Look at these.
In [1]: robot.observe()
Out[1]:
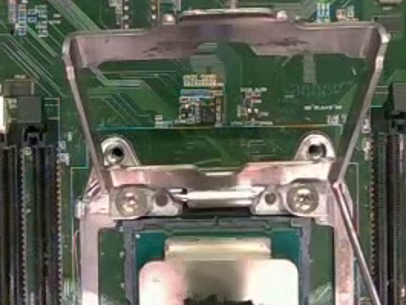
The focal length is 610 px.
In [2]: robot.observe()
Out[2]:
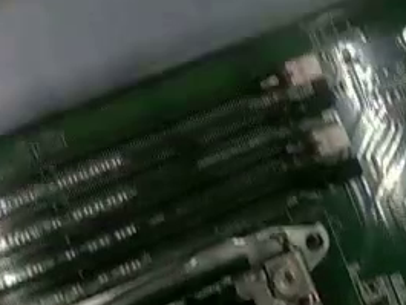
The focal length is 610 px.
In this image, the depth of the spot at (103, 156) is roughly 7.1 inches.
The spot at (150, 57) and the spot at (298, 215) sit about 3.7 inches from each other.
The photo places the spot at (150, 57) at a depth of 4.3 inches.
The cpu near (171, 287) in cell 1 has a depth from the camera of 6.6 inches.
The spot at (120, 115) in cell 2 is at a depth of 7.1 inches.
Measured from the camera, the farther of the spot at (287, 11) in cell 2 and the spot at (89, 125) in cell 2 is the spot at (89, 125) in cell 2.
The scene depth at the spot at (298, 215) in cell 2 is 7.4 inches.
